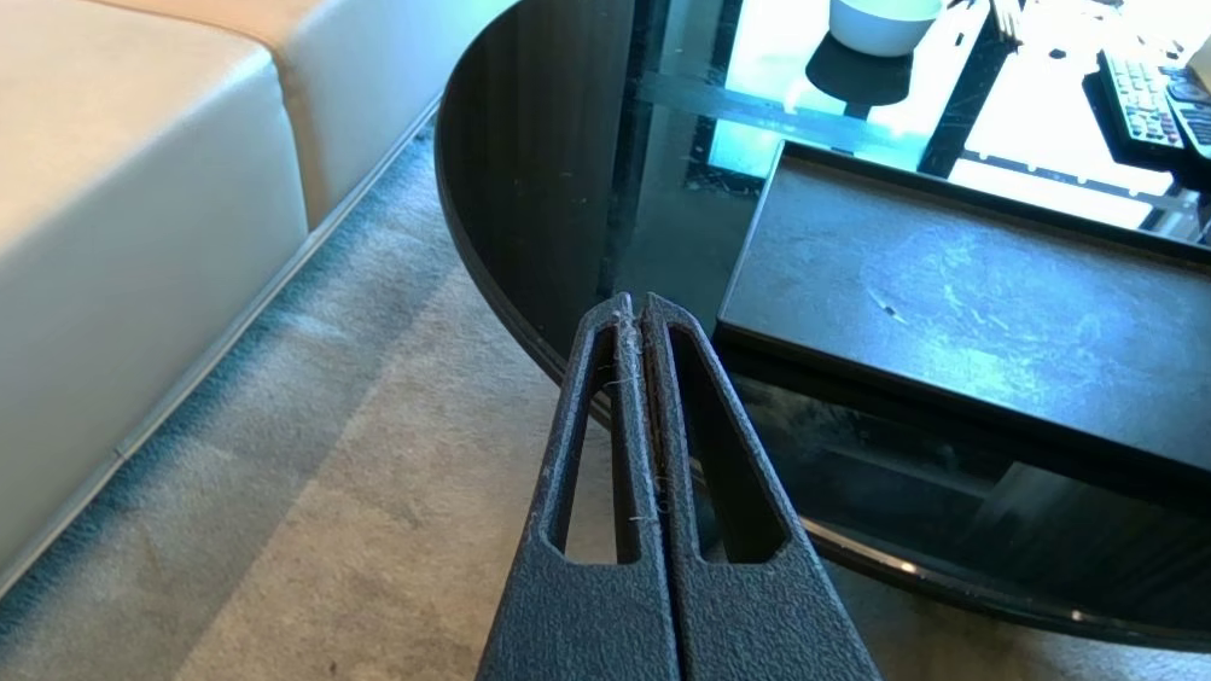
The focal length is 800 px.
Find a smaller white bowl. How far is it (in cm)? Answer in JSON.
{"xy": [881, 13], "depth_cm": 85.1}
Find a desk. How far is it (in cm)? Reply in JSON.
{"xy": [545, 158], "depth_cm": 65.1}
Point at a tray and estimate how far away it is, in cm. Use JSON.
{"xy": [1002, 315], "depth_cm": 54.2}
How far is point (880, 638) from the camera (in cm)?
84.1
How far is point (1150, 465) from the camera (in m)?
0.459
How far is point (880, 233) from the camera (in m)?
0.596
